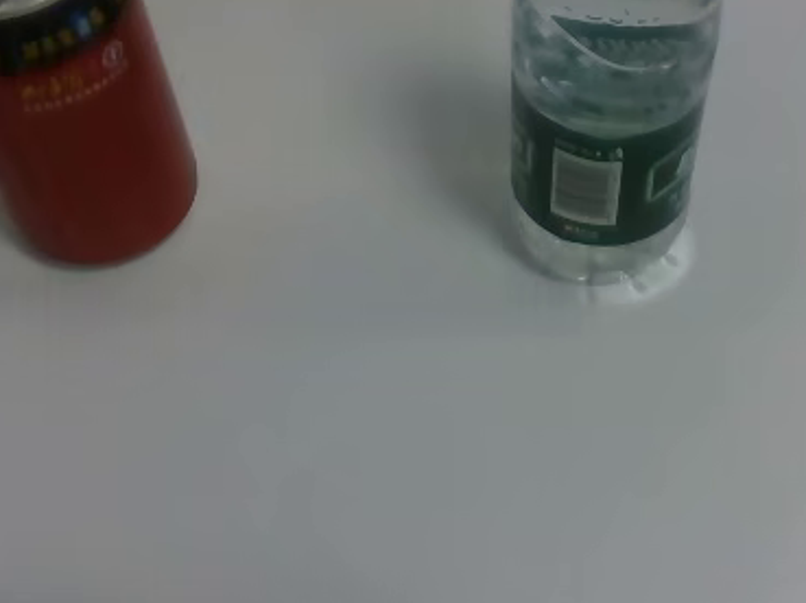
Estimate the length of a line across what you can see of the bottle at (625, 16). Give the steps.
Physical span ≈ 5.6 cm
Edge pixels: (511, 9), (716, 23)
Span in the image = √((716 − 511)² + (23 − 9)²) = 205 px
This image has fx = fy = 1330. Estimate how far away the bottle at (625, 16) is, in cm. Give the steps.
Depth = focal length × physical span / span in the image = 1330 × 5.6 / 205 = 36.3 cm
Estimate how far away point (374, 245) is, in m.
0.453
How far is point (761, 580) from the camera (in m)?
0.381
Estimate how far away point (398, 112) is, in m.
0.491
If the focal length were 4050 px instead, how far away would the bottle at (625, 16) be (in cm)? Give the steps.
Depth = focal length × physical span / span in the image = 4050 × 5.6 / 205 = 110.6 cm
